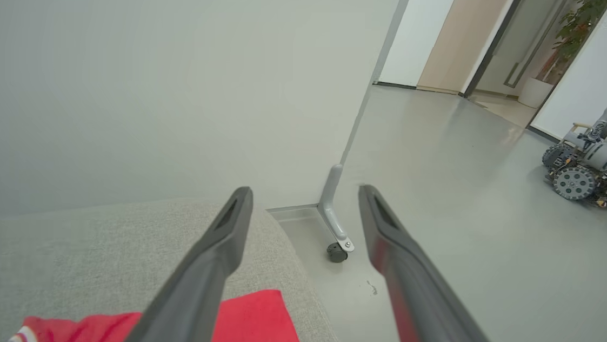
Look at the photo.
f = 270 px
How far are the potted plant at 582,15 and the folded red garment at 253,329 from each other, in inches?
184.6 inches
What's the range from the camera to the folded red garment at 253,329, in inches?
10.4 inches
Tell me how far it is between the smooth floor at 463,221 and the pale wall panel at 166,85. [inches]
53.5 inches
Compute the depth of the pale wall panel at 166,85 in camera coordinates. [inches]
20.8 inches
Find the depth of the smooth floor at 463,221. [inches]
50.8 inches
